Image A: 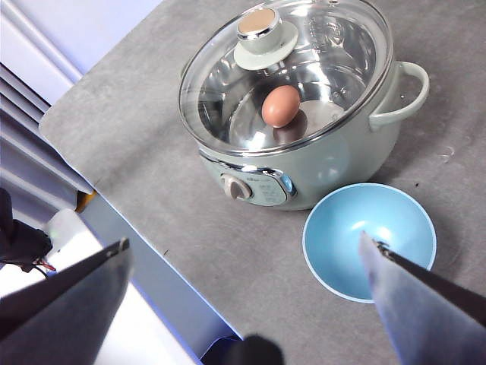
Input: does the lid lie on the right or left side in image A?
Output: right
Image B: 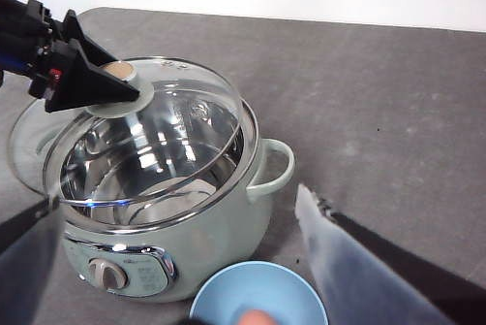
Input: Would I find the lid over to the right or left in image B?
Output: left
